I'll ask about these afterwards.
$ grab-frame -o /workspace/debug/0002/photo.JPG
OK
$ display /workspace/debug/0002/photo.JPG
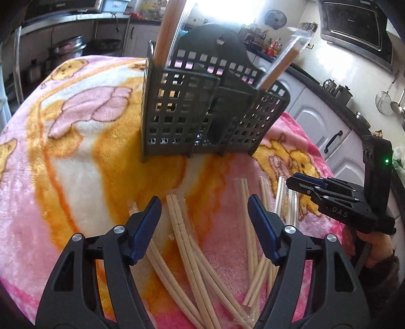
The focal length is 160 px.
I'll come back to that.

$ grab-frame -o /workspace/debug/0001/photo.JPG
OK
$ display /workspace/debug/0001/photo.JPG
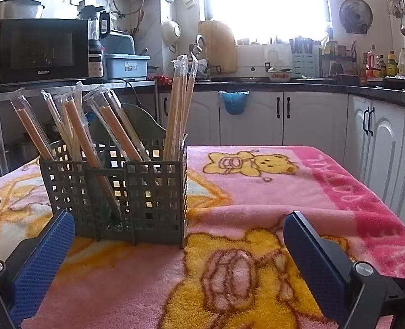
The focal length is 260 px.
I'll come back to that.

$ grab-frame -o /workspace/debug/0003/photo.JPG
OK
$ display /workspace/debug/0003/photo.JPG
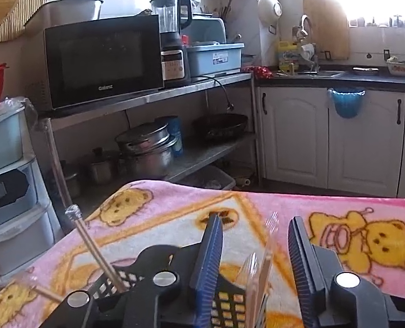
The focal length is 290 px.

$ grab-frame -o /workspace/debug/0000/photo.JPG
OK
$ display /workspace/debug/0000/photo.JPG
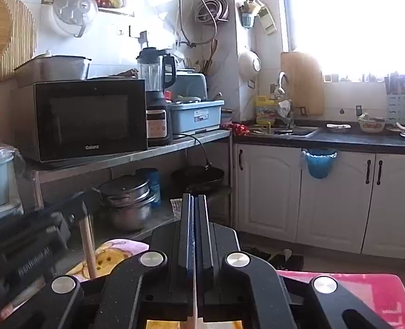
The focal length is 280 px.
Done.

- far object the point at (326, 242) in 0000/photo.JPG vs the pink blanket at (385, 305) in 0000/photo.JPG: the point at (326, 242) in 0000/photo.JPG
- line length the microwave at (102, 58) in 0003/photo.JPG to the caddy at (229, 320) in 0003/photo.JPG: 82.8 cm
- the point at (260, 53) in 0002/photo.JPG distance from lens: 111.7 cm
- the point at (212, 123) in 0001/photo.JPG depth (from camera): 166.5 cm
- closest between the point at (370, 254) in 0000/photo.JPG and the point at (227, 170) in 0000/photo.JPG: the point at (370, 254) in 0000/photo.JPG
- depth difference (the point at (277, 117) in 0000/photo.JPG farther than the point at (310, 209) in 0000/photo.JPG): 33.6 cm
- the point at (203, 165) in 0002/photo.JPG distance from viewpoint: 19.8 cm
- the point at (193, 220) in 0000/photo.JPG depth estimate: 10.6 cm
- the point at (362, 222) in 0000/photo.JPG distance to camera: 132.7 cm
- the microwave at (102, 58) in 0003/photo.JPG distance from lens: 83.4 cm
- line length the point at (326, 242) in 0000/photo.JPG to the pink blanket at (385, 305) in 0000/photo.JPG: 109.9 cm
